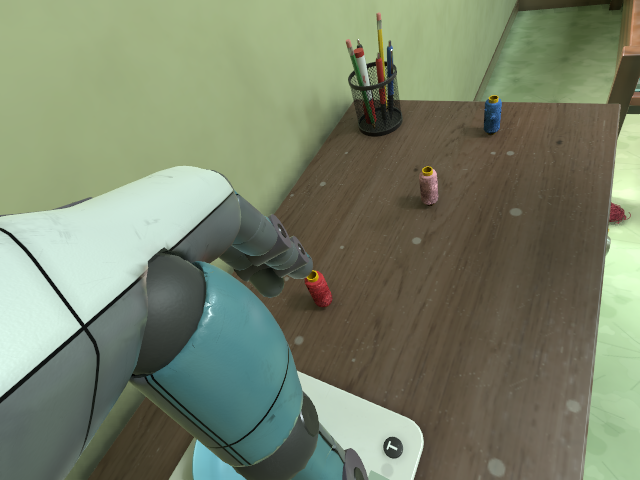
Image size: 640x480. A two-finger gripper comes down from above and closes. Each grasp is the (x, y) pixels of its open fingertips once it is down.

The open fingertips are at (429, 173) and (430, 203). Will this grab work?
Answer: Yes

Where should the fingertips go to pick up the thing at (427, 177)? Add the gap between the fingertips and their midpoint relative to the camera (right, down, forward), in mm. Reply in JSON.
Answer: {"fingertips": [[412, 190], [445, 186]], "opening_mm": 44, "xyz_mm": [151, -72, 535]}

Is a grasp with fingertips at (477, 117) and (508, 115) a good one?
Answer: Yes

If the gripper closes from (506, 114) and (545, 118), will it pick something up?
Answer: No

